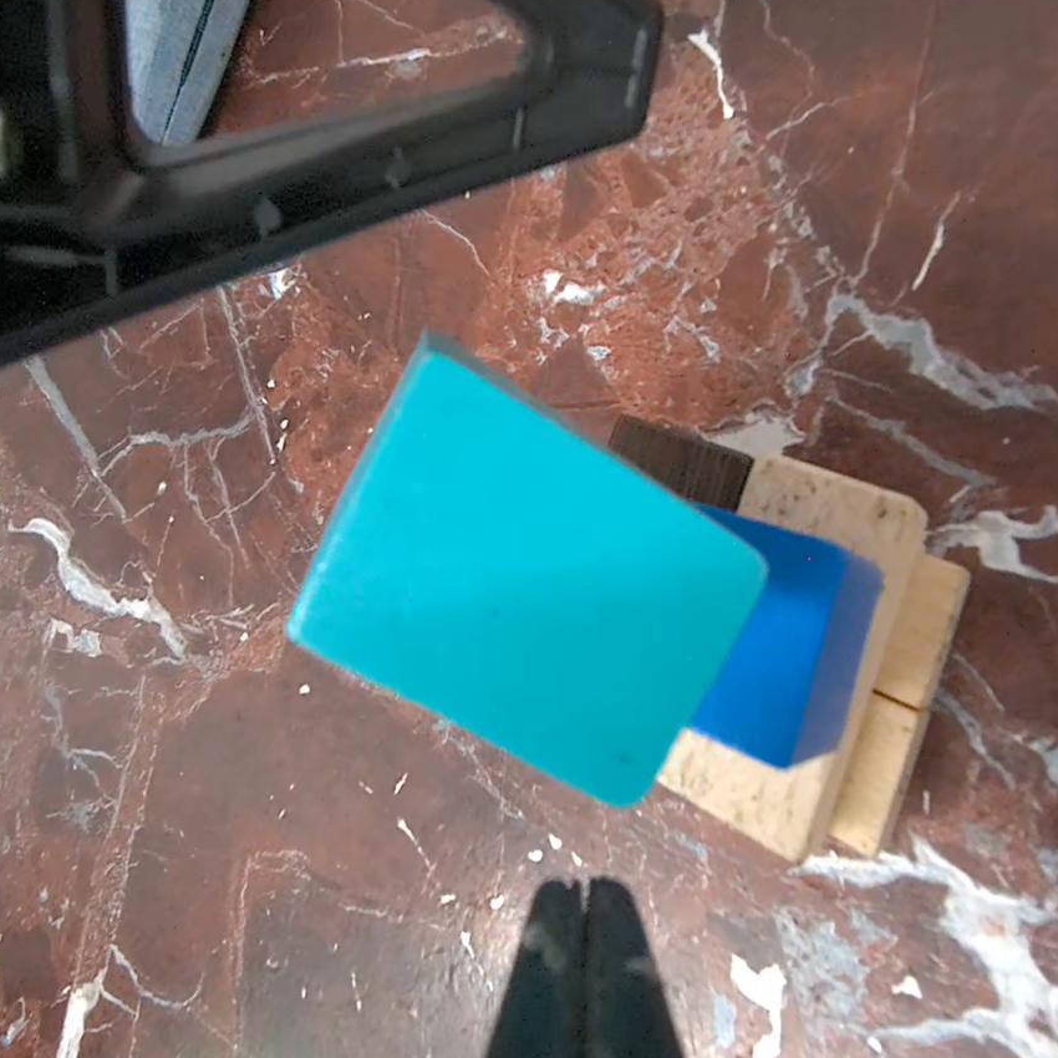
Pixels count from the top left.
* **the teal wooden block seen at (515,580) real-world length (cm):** 4
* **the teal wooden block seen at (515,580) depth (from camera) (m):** 0.08
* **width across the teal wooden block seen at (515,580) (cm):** 3
